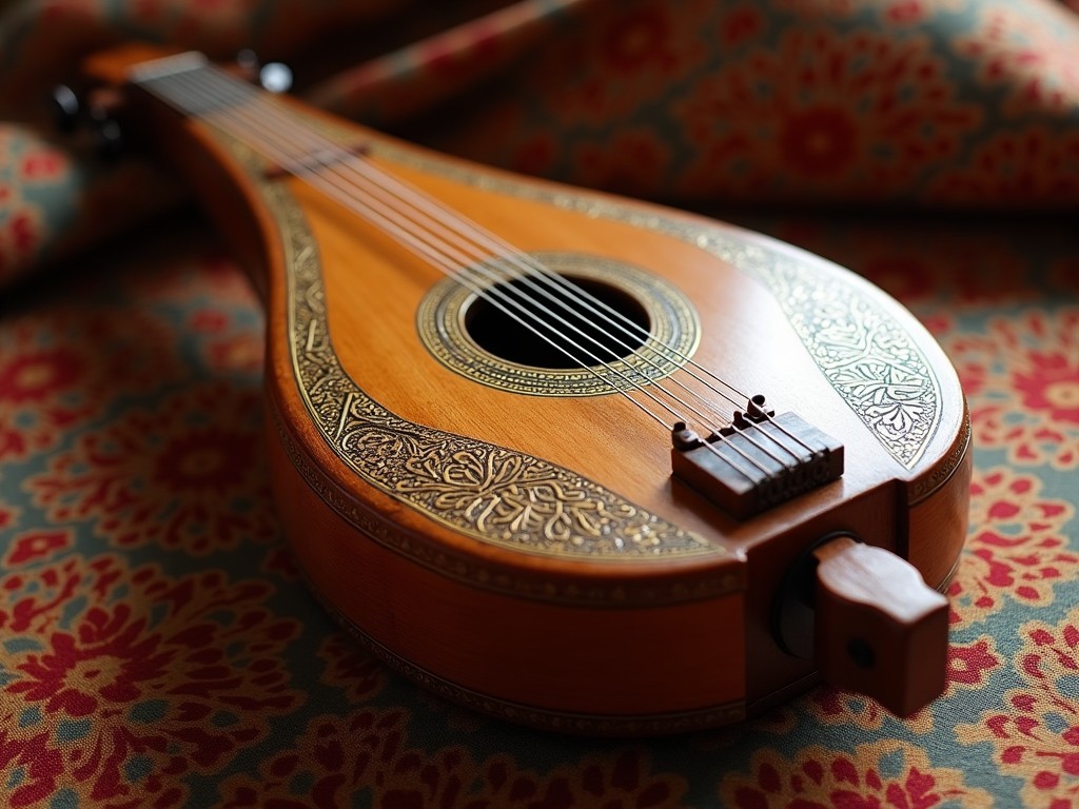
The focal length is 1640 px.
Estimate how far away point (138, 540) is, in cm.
72.9
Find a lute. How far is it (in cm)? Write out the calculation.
Position in the image: (572, 429)
Endpoints: (93, 79), (941, 642)
Apparent size = sqrt((941 - 93)**2 + (642 - 79)**2) = 1018 px
True size ~ 38.0 cm
Depth = focal length * true size / apparent size = 1640 * 38.0 / 1018 = 61.2 cm
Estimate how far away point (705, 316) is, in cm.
67.3
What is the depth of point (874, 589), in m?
0.53
